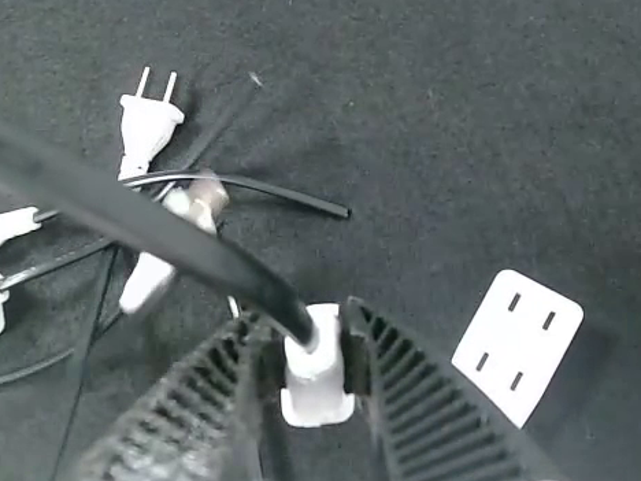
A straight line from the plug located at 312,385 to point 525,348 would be 9 centimeters long.
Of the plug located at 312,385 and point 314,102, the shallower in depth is the plug located at 312,385.
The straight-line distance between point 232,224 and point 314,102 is 6 centimeters.
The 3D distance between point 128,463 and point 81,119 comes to 23 centimeters.
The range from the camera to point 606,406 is 20 centimeters.
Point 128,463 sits 9 centimeters from the camera.
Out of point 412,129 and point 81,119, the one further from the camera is point 81,119.
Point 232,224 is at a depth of 25 centimeters.
